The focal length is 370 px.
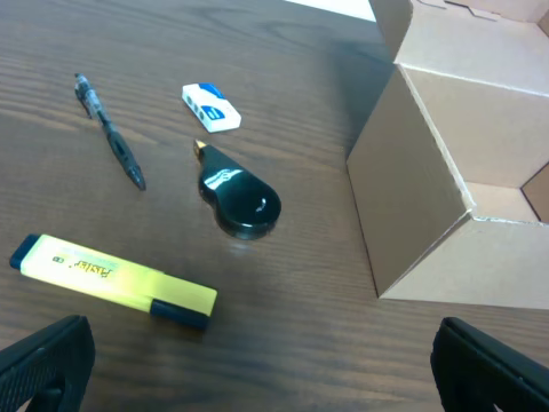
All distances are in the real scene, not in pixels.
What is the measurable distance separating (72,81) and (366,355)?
321 millimetres

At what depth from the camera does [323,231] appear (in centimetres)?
28.3

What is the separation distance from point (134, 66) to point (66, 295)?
9.36 inches

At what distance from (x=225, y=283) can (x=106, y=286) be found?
7.1cm

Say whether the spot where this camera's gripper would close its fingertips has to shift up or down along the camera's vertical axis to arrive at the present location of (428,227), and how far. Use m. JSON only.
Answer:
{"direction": "up", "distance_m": 0.022}

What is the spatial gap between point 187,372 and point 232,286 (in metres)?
0.06

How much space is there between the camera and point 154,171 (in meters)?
0.28

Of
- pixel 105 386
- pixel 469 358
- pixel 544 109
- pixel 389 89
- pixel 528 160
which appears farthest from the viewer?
pixel 528 160

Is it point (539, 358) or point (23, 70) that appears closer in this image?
point (539, 358)

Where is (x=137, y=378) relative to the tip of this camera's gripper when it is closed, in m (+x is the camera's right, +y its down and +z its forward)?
(-0.067, 0.055, 0.094)

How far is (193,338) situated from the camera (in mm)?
209

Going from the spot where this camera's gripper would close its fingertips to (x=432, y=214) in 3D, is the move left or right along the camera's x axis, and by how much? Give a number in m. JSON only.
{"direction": "right", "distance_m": 0.092}

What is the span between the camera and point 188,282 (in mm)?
213

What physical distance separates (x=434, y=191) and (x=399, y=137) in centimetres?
5.5

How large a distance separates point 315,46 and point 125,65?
239 mm

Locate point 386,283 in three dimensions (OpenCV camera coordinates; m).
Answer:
(0.074, 0.052, 0.251)

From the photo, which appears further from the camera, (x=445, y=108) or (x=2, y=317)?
(x=445, y=108)

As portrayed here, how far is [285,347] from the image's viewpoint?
219 mm

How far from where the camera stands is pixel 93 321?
7.90 inches

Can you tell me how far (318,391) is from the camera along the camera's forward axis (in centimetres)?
20.8

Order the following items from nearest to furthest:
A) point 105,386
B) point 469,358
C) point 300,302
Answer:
1. point 469,358
2. point 105,386
3. point 300,302

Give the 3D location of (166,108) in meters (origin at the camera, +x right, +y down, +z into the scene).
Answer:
(-0.096, -0.087, 0.327)

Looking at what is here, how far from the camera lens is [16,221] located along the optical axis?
225 mm

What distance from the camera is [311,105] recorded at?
38.5 cm

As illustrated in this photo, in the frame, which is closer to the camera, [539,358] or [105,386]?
[105,386]

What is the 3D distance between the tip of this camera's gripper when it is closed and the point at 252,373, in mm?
125

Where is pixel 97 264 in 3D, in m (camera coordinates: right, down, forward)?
(-0.101, 0.034, 0.207)
